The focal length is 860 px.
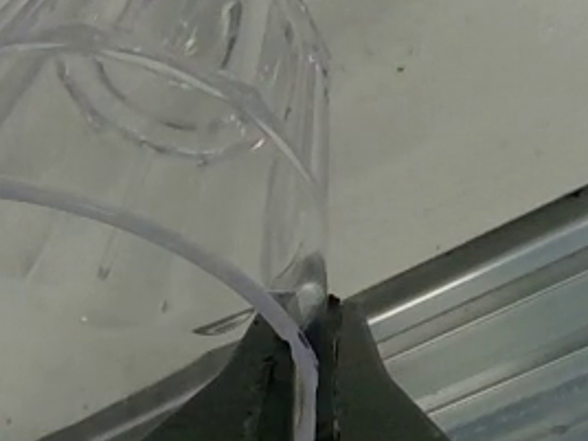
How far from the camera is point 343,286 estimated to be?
0.273 meters

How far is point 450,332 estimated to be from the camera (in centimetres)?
27.7

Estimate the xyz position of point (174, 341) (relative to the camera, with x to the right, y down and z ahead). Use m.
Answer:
(-0.039, 0.040, 0.287)

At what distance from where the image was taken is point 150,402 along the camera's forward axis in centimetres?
30.5

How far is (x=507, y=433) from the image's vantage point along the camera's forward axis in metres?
0.299

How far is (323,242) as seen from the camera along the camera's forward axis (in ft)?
0.851

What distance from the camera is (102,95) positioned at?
0.725 feet

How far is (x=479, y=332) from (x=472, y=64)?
0.303ft

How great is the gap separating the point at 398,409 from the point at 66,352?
22.0 centimetres

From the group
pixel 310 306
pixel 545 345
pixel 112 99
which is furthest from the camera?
pixel 545 345

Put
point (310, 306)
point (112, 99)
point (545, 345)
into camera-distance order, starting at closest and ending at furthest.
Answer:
point (310, 306)
point (112, 99)
point (545, 345)

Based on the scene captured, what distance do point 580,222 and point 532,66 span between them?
0.175ft

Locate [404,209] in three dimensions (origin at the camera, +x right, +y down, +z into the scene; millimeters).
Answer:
(34, -3, 257)

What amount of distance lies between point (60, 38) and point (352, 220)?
9.8cm

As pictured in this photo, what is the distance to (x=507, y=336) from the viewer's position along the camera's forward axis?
277 mm

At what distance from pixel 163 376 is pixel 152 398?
1.2cm

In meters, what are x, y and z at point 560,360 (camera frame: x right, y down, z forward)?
(0.089, 0.047, 0.281)

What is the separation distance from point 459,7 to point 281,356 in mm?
140

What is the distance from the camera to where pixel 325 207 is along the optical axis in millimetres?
253

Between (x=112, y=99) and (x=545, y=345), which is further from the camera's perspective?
(x=545, y=345)

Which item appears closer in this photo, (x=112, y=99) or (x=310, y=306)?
(x=310, y=306)

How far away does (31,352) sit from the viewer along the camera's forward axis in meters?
0.295
